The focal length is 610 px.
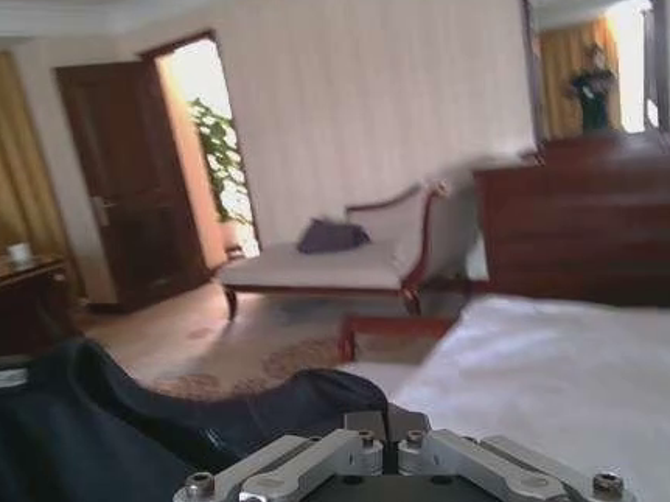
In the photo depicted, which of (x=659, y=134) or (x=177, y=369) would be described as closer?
(x=659, y=134)

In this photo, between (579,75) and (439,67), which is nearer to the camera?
(579,75)

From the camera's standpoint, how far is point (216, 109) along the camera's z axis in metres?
5.107

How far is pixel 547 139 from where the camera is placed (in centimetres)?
343.1

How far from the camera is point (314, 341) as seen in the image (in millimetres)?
3589

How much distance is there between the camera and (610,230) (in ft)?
9.688

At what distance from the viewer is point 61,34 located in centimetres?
471.8

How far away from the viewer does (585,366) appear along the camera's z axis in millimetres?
1358

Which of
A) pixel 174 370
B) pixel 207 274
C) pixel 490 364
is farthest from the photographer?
pixel 207 274

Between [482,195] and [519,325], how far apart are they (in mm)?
1732

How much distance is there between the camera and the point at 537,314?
1707 mm

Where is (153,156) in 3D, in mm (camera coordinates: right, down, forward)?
(-1516, -786, 5177)

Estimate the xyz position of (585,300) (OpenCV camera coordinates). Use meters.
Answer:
(1.289, 0.258, 3.087)

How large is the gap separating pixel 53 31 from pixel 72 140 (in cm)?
80.9

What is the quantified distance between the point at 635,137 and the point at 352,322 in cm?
193.7

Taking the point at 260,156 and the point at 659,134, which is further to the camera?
the point at 260,156

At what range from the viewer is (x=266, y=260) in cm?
422.3

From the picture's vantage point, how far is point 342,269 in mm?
3652

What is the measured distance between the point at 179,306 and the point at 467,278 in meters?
2.358

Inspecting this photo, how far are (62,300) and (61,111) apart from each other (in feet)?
6.645

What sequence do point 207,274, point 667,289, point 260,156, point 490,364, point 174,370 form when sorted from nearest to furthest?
point 490,364 < point 667,289 < point 174,370 < point 260,156 < point 207,274

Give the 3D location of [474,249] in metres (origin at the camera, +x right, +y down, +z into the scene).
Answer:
(0.863, -0.005, 3.744)

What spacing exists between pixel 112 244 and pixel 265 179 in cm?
134.8
